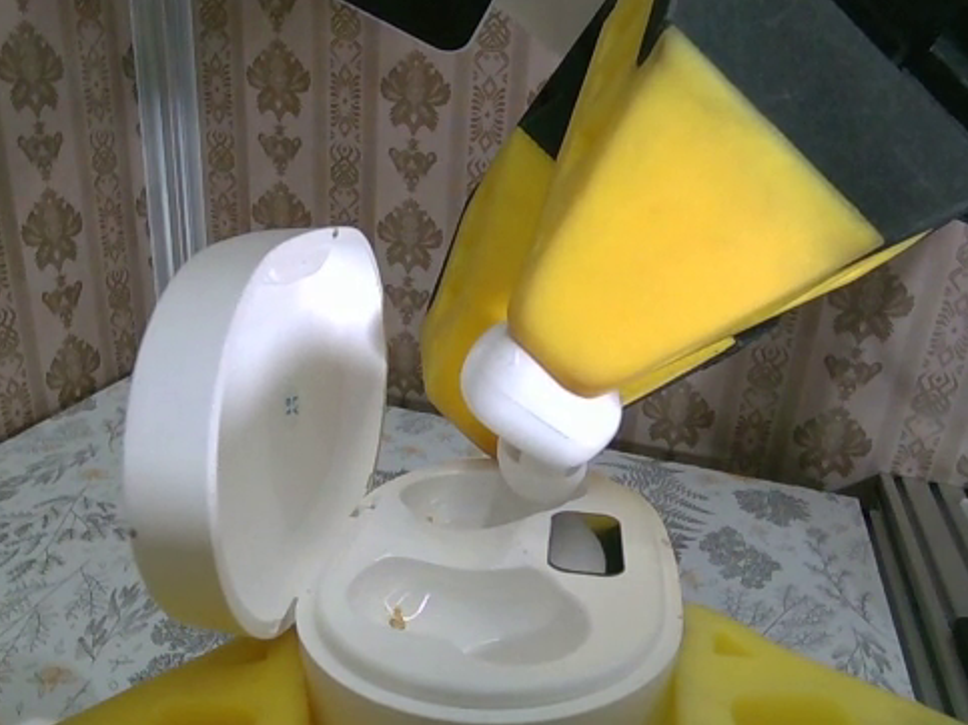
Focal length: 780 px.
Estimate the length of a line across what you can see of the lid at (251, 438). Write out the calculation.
Real size: about 3.7 cm
Edge pixels: (224, 629), (281, 231)
Size in the image = sqrt((281 - 224)^2 + (629 - 231)^2) = 402 px
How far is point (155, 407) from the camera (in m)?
0.061
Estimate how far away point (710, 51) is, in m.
0.086
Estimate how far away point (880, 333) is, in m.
0.671
